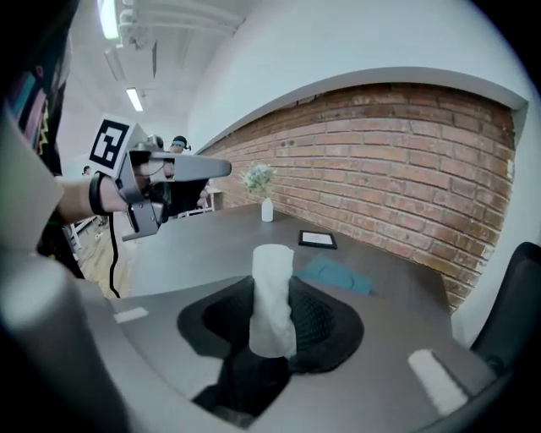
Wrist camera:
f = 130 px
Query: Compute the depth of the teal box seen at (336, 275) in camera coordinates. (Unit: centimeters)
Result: 25.0 centimeters
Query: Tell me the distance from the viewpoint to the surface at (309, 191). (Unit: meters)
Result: 0.672 meters
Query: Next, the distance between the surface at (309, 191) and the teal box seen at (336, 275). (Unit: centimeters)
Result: 49.9 centimeters
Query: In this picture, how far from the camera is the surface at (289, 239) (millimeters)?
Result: 530 millimeters
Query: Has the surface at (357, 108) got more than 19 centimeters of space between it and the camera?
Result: yes
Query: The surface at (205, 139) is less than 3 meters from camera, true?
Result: yes
